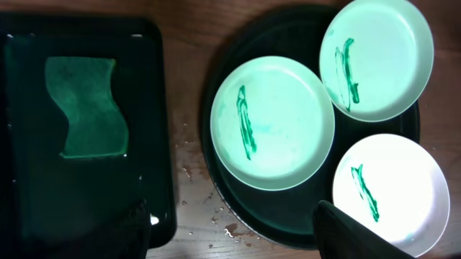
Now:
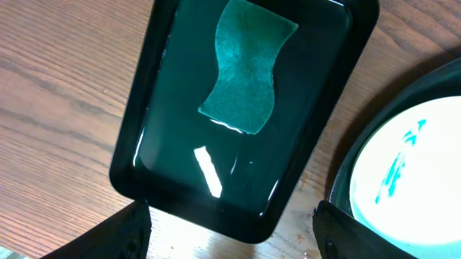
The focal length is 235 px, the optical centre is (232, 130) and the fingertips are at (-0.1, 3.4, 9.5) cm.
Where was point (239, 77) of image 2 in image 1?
[84, 115]
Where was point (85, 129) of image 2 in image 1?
out of view
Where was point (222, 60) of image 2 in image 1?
[66, 108]
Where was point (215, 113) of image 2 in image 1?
[77, 152]
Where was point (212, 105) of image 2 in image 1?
[72, 146]
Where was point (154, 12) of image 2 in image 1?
out of view
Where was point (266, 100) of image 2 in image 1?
[118, 123]
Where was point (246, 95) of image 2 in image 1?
[97, 126]
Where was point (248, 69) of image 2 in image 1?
[89, 105]
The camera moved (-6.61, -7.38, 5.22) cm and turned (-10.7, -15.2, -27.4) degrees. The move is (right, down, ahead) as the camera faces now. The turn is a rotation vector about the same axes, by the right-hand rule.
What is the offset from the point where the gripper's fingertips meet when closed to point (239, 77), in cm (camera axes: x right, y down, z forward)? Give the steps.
Match in image 1: (84, 115)
Lens distortion: small
Corrected for the turn = (84, 115) rotated by (10.7, 15.2, 27.4) degrees = (184, 26)
Shift in x = 184 − 239 = -55 px
Pixels from centre = 184 − 232 = -48 px
Depth = (focal length × move right − pixels from centre × move ahead) / shift = (235 × (-6.61) − (-48) × 5.22) / (-55) = (-1553.35 − (-250.56)) / (-55) = -1302.79 / (-55) = 23.7 cm
Right of the camera = (x − centre x) × depth / focal length = (239 − 232) × 23.7 / 235 = 0.7 cm
Down from the camera = (y − centre y) × depth / focal length = (77 − 130) × 23.7 / 235 = -5.3 cm
Offset = (right, down, depth) − fingertips = (0.7, -5.3, 23.7) − (-0.1, 3.4, 9.5) = (0.8, -8.7, 14.2) cm
Between the fingers? no
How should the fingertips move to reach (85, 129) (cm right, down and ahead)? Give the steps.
Match in image 1: out of view, so can't triangulate
Depth ≈ 28.2 cm
Right of the camera ≈ -17.8 cm
Down from the camera ≈ 0.0 cm
Offset = (right, down, depth) − fingertips = (-17.8, 0.0, 28.2) − (-0.1, 3.4, 9.5) = (-17.7, -3.4, 18.7) cm
Between the fingers? no
